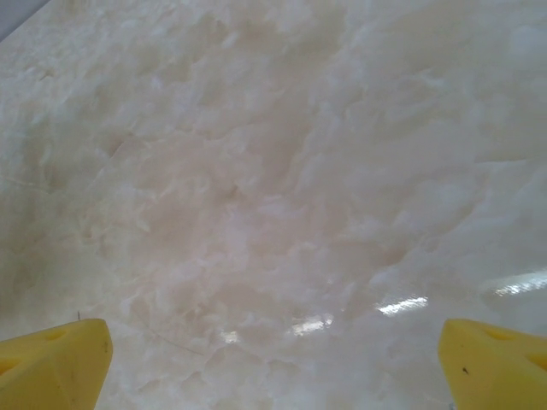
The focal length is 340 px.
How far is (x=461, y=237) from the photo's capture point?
176mm

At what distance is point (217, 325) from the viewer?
0.224 m

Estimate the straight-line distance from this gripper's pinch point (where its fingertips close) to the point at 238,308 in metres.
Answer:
0.132

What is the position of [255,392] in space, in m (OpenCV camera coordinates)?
(-0.011, 0.112, 0.204)

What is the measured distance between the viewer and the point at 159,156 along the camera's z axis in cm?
27.8

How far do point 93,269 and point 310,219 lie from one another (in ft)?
0.635

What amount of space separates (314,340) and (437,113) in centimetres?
15.0

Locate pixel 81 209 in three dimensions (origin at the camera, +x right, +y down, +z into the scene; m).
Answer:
(-0.175, 0.001, 0.304)

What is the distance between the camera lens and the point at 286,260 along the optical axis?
213 millimetres

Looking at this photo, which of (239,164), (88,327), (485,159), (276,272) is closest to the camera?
(88,327)

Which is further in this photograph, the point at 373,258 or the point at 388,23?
the point at 388,23

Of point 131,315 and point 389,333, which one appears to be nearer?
point 389,333

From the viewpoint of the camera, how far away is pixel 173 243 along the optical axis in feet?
0.831

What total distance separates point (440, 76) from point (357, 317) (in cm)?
14.9

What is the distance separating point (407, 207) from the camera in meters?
0.190

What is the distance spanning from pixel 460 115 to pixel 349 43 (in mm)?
90

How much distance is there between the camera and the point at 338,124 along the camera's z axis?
0.218 metres

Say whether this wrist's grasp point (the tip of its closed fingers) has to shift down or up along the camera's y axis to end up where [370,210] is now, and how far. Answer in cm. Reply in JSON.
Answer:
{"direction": "up", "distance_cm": 3.4}

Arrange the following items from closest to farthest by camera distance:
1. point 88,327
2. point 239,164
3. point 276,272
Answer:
point 88,327, point 276,272, point 239,164

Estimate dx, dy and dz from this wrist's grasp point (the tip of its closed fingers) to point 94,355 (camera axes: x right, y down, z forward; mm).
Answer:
(-47, 3, -7)

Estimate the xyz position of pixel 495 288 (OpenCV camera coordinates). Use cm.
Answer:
(11.0, 4.0, 16.5)

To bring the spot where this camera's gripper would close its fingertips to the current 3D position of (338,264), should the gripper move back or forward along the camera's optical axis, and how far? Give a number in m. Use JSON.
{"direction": "forward", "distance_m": 0.106}

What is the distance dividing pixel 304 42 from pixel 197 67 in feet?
0.315

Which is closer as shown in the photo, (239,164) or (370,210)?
(370,210)

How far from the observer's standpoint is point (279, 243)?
0.714 ft

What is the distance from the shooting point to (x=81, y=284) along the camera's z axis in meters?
0.284

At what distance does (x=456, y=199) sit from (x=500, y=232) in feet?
0.086
